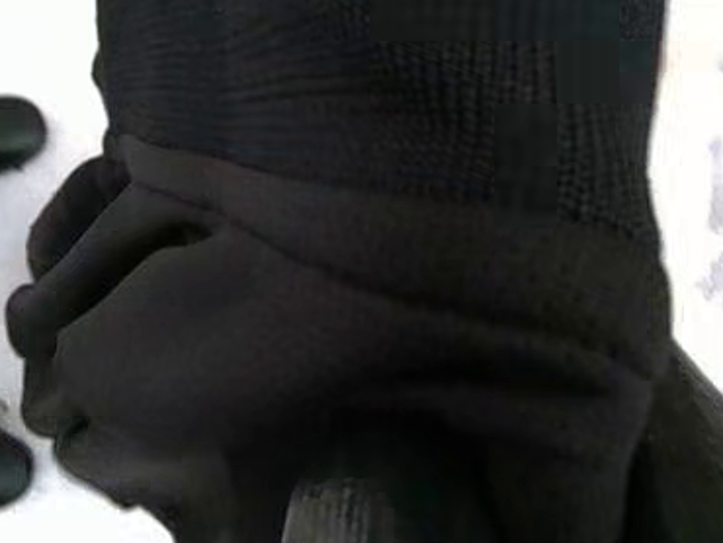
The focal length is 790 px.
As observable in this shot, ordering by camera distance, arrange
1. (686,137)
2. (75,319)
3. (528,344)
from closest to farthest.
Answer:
(528,344)
(75,319)
(686,137)

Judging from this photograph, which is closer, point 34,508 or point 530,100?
point 530,100

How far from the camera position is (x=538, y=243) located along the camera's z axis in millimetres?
58

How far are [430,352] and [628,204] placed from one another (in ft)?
0.062

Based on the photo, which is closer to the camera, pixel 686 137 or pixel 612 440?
pixel 612 440

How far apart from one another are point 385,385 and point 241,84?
3.2 centimetres

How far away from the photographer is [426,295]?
0.197 ft

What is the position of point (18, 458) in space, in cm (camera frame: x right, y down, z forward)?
(-28.6, 15.6, 66.3)

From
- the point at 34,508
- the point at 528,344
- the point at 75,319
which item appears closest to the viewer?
the point at 528,344

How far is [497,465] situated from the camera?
60 millimetres

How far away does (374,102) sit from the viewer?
0.062 metres

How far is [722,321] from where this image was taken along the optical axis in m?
0.876

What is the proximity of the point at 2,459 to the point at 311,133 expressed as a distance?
679mm

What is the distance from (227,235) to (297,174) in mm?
14

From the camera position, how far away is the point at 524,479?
0.193 feet

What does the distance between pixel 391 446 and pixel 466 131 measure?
0.081 feet

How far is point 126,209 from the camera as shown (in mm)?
111

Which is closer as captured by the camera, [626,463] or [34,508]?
[626,463]

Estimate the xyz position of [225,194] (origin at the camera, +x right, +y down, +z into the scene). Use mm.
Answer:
(-14, -8, 80)

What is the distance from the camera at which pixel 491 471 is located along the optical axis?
6.0 centimetres

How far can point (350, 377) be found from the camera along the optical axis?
0.065 metres

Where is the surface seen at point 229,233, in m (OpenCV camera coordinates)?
(-0.013, -0.004, 0.078)
